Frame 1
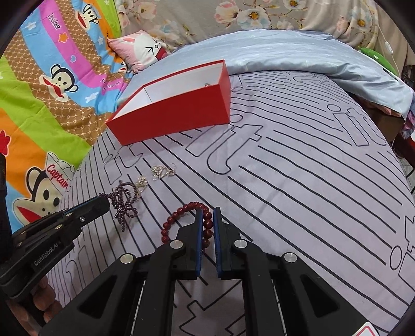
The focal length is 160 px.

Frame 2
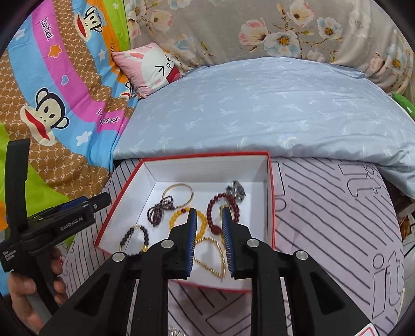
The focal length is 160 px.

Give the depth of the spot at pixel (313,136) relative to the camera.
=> about 25.8 cm
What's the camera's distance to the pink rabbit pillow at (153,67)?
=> about 70.2 cm
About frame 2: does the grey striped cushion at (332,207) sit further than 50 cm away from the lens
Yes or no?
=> no
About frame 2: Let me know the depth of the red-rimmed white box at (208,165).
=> about 26.4 cm
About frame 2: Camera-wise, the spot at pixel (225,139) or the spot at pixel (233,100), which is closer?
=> the spot at pixel (225,139)
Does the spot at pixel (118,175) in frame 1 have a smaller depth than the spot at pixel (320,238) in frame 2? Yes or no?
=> no
